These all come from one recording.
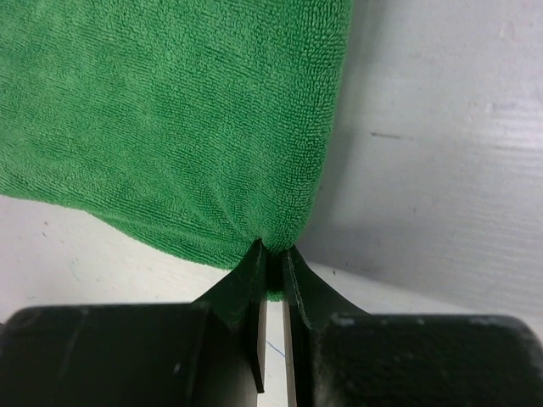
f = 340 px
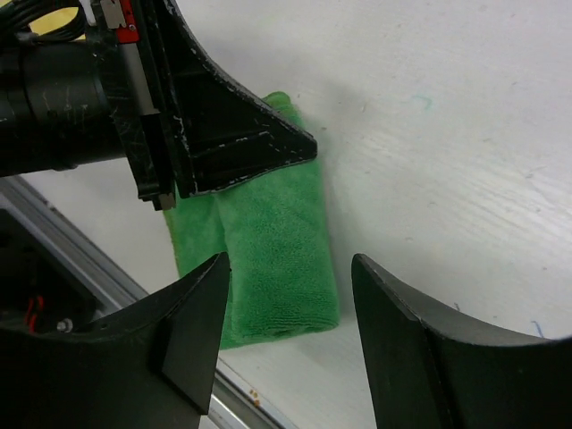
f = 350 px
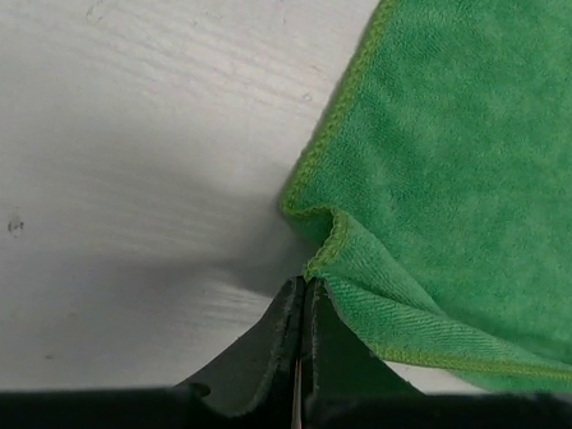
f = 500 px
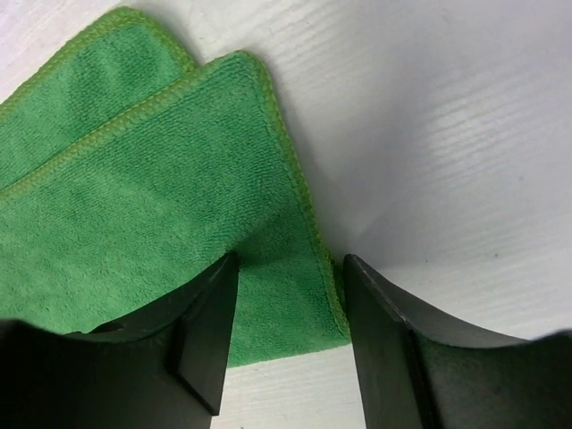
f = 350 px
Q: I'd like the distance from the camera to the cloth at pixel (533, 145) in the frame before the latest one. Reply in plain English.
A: Along the camera's viewing axis, the cloth at pixel (533, 145) in the frame before the latest one is 21.3 centimetres out.
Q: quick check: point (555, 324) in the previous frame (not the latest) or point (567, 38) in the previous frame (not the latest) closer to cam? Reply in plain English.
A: Between point (555, 324) in the previous frame (not the latest) and point (567, 38) in the previous frame (not the latest), the lens is nearest to point (567, 38) in the previous frame (not the latest).
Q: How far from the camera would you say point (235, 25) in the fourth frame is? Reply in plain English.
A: The estimated depth of point (235, 25) in the fourth frame from the camera is 11.2 centimetres.
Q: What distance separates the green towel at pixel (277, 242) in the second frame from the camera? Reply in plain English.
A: The camera sees the green towel at pixel (277, 242) in the second frame at a depth of 19.4 centimetres.
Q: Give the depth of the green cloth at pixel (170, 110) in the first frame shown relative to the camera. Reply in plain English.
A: The range from the camera to the green cloth at pixel (170, 110) in the first frame shown is 13.3 centimetres.
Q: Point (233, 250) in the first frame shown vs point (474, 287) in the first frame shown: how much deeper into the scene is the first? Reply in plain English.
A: Measured from the camera, point (233, 250) in the first frame shown sits behind point (474, 287) in the first frame shown by 2.8 centimetres.
